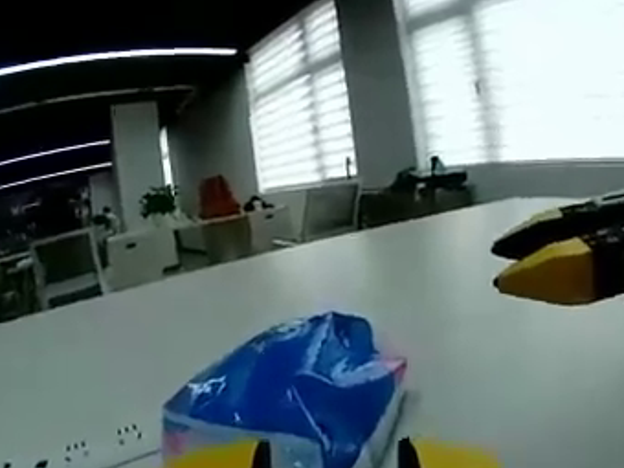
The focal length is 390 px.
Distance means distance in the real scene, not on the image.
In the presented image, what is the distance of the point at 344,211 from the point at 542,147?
4.263 ft

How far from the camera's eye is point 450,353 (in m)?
0.295

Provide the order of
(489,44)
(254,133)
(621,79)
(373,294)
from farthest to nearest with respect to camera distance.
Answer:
1. (254,133)
2. (489,44)
3. (621,79)
4. (373,294)

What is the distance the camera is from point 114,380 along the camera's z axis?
32.0 cm

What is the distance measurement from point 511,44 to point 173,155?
519.0cm

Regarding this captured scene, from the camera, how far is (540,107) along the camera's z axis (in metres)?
1.887

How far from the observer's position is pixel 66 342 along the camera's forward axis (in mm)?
444

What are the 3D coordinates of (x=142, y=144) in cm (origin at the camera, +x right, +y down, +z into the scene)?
(-253.8, -135.9, 534.2)

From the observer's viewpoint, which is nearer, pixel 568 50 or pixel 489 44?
pixel 568 50

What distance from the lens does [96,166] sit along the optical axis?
5.240 meters

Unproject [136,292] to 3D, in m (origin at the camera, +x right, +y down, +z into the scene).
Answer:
(-0.342, 0.108, 0.700)

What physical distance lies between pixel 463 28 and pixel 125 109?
4810 mm

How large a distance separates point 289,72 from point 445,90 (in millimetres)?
2015

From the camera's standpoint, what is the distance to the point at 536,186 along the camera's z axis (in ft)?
6.440

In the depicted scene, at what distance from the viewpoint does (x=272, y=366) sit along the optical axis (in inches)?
6.79

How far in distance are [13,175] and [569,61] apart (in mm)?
6376

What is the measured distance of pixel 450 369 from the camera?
0.268 meters

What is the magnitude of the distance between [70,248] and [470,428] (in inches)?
95.88

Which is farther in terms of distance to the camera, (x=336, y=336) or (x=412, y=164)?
(x=412, y=164)

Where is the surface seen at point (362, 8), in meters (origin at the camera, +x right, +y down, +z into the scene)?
(0.385, -1.909, 2.876)

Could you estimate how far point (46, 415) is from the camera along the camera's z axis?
0.828ft

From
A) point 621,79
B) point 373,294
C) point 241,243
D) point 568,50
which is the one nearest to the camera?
point 373,294
